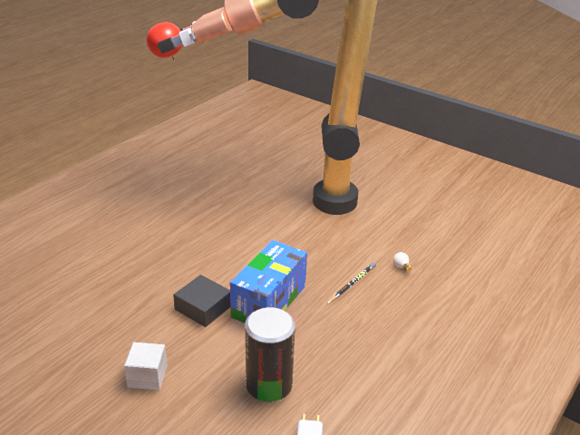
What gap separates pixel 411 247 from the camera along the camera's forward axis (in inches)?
49.37

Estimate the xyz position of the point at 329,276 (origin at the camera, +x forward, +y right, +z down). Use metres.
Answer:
(1.179, 0.068, 0.102)

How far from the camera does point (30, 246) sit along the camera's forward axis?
1.224 m

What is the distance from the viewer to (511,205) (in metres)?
1.381

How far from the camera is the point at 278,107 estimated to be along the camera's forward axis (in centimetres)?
172.3

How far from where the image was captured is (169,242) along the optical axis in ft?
4.091

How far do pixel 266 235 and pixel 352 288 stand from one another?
208 millimetres

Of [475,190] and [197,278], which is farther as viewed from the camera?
[475,190]

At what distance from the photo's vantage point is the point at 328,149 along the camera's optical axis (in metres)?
1.257

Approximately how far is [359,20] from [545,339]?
590mm

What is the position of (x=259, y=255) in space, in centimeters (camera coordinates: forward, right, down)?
(110.3, -4.9, 6.0)

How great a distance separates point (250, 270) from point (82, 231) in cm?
38.0

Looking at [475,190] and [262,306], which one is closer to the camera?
[262,306]

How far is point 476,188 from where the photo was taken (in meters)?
1.429

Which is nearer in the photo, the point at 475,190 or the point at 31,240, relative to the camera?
the point at 31,240

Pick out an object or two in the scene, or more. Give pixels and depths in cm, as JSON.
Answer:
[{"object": "can", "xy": [269, 354], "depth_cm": 89.3}, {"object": "block", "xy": [146, 366], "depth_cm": 93.7}, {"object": "box", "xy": [268, 281], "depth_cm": 105.0}, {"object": "bulb", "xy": [401, 261], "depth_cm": 118.6}]

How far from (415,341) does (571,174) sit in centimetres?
61.8

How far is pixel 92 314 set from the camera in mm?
1084
